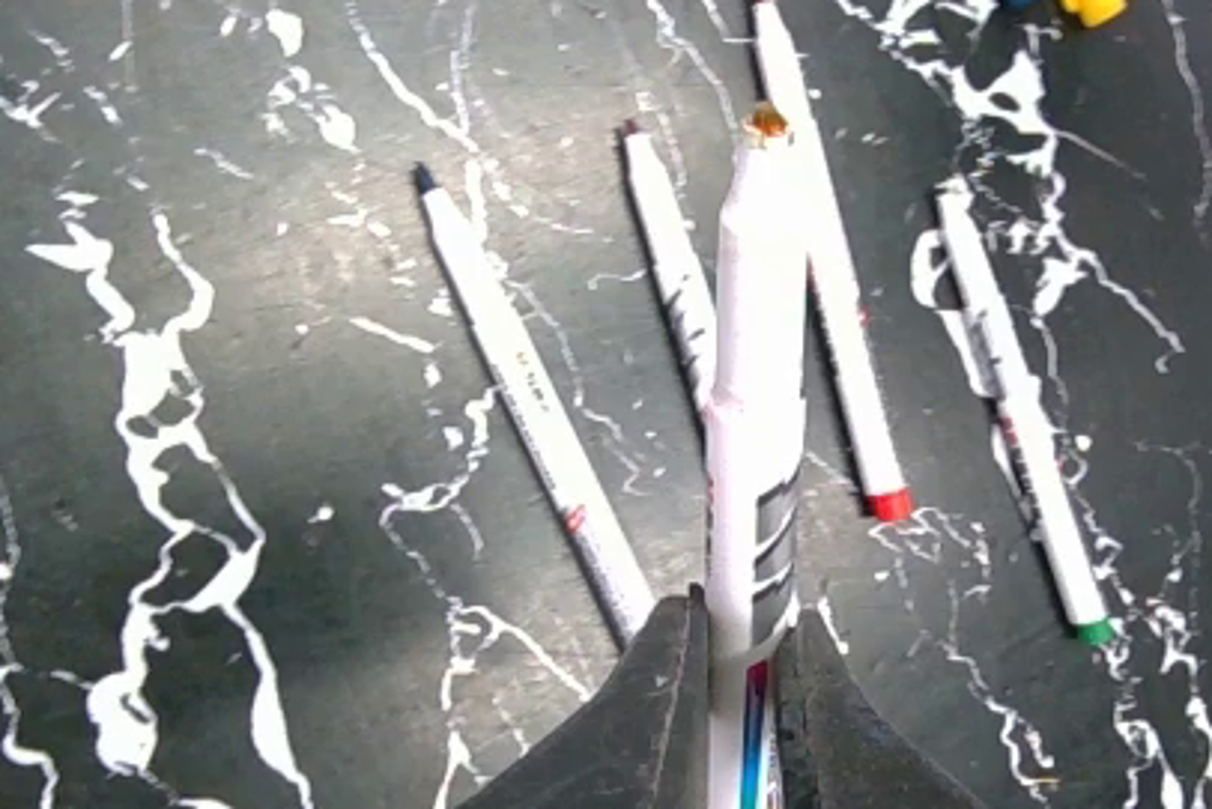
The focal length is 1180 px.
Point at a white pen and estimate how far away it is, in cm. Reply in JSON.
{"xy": [989, 320], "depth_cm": 30.3}
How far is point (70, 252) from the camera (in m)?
0.23
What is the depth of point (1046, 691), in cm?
32.5
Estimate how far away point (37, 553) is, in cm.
22.9
